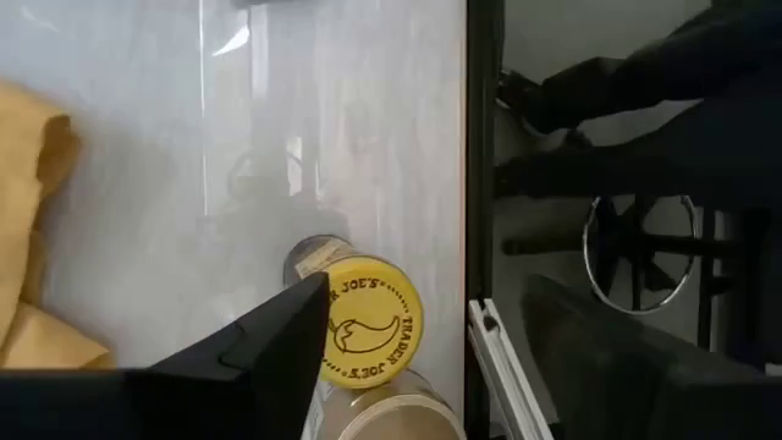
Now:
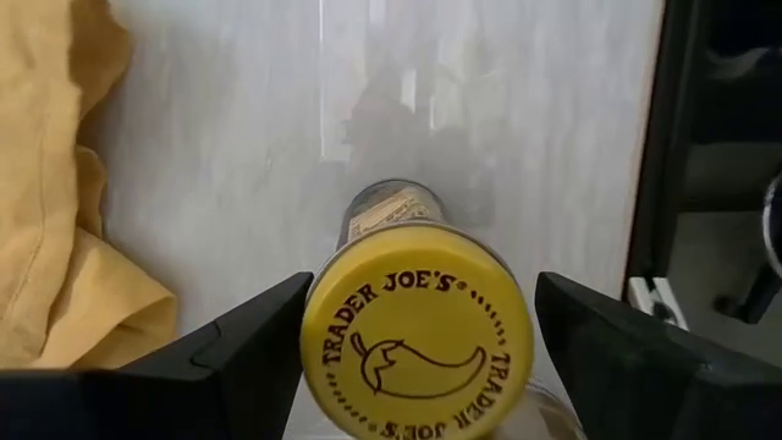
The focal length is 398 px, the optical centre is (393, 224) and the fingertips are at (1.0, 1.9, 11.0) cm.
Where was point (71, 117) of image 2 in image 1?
[32, 208]
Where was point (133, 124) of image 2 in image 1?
[76, 211]
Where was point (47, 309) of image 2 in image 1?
out of view
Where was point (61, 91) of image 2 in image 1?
[25, 187]
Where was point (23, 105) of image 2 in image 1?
out of view
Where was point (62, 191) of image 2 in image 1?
[11, 268]
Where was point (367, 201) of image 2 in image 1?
[303, 251]
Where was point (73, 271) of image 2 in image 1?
[12, 338]
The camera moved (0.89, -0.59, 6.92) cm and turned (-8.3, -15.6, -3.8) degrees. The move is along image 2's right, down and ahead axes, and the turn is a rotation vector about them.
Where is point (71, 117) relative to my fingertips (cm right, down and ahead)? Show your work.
Same point in image 1: (32, 208)
Lens distortion: small
Corrected for the turn = (32, 208) rotated by (8.3, 15.6, 3.8) degrees = (192, 140)
Shift in x = 192 − 71 = 121 px
Pixels from centre = 192 − 393 = -201 px
Depth = (focal length × move right − pixels from centre × move ahead) / shift = (398 × 0.89 − (-201) × 6.92) / 121 = (354.22 − (-1390.92)) / 121 = 1745.14 / 121 = 14.4 cm
Right of the camera ≈ -11.8 cm
Down from the camera ≈ -3.9 cm
From the fingertips = (right, down, depth) − fingertips = (-11.8, -3.9, 14.4) − (1.0, 1.9, 11.0) = (-12.8, -5.8, 3.4) cm
Between the fingers? no
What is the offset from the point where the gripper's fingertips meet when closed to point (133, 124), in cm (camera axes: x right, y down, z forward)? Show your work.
Same point in image 1: (76, 211)
Lens distortion: small
Corrected for the turn = (76, 211) rotated by (8.3, 15.6, 3.8) degrees = (224, 144)
Shift in x = 224 − 133 = 91 px
Pixels from centre = 224 − 393 = -169 px
Depth = (focal length × move right − pixels from centre × move ahead) / shift = (398 × 0.89 − (-169) × 6.92) / 91 = (354.22 − (-1169.48)) / 91 = 1523.7 / 91 = 16.7 cm
Right of the camera ≈ -11.1 cm
Down from the camera ≈ -4.3 cm
From the fingertips = (right, down, depth) − fingertips = (-11.1, -4.3, 16.7) − (1.0, 1.9, 11.0) = (-12.1, -6.2, 5.7) cm
Between the fingers? no
